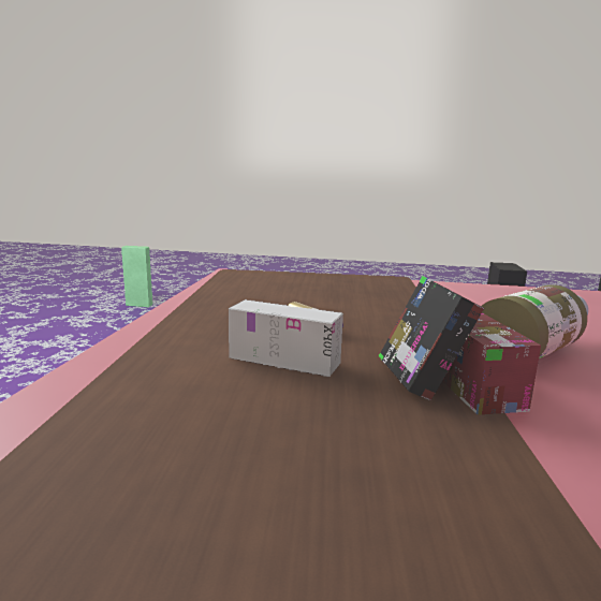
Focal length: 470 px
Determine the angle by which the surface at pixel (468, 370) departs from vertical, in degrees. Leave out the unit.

0

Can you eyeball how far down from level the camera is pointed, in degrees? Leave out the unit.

16

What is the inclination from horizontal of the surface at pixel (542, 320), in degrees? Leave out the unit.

57

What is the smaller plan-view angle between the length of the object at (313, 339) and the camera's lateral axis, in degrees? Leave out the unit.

21

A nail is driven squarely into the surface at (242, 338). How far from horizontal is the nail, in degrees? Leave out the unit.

0

